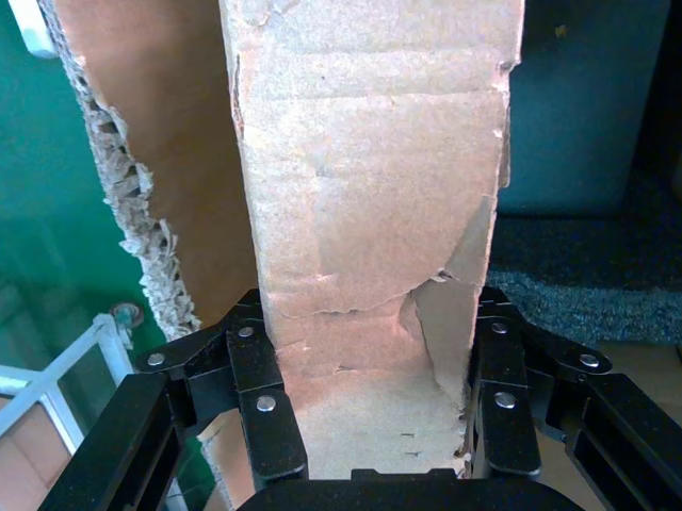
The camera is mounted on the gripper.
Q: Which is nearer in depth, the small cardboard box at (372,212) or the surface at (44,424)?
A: Looks like the small cardboard box at (372,212).
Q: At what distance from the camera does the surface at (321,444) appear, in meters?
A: Approximately 0.132 m.
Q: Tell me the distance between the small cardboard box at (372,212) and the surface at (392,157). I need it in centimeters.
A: It comes to 1.3 cm.
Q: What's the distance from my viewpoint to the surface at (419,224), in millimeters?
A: Close to 103 mm.
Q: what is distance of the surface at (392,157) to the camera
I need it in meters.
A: 0.096 m from the camera.
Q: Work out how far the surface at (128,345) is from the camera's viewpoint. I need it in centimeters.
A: It's roughly 123.2 cm from the lens.
